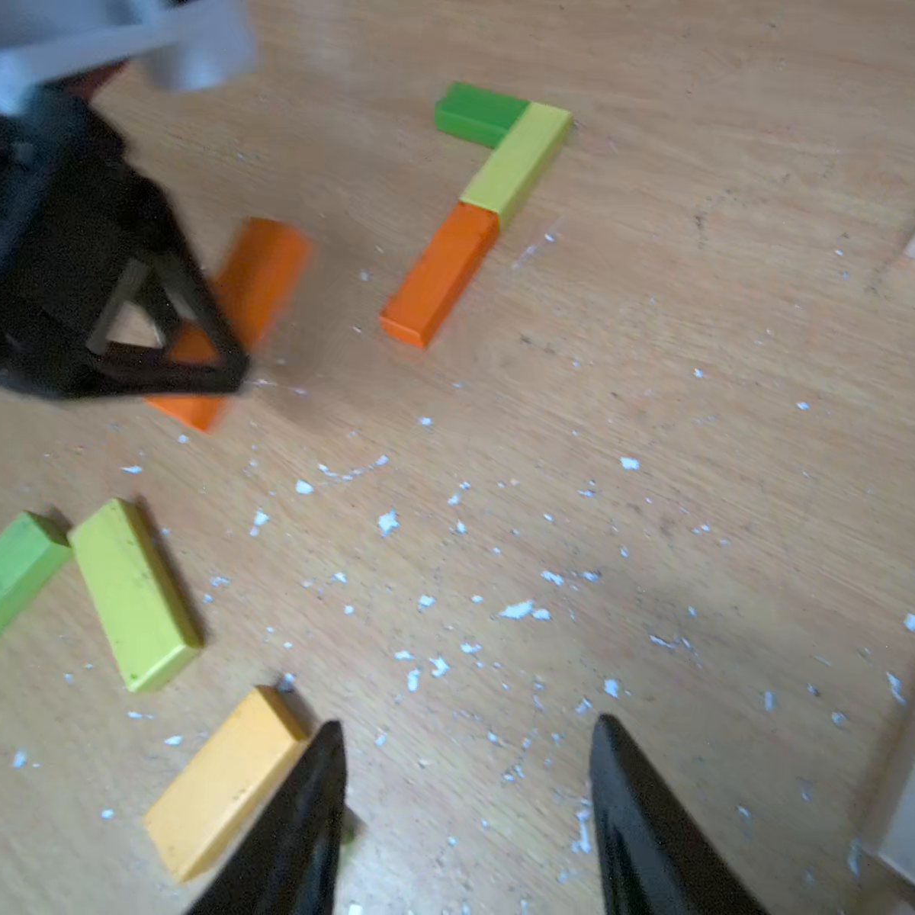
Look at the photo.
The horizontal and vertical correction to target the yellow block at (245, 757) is 8 centimetres left and 10 centimetres down.
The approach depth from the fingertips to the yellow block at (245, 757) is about 7 centimetres.
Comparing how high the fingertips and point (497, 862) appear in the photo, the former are higher.
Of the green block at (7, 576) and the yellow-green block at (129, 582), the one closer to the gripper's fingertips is the yellow-green block.
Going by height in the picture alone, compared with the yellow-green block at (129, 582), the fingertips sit lower.
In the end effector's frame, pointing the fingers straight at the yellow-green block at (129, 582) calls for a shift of 15 centimetres left and 7 centimetres down.
